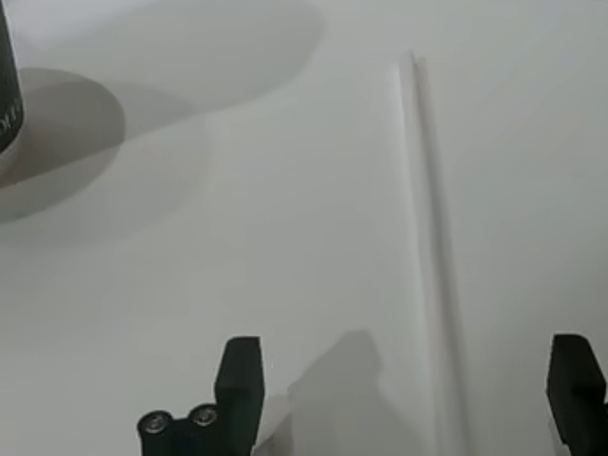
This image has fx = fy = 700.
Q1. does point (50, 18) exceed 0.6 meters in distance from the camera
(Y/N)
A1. N

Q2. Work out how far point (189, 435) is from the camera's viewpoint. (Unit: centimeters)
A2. 14.7 centimeters

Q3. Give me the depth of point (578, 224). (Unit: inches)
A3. 9.5 inches

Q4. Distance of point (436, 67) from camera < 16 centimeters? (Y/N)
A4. N

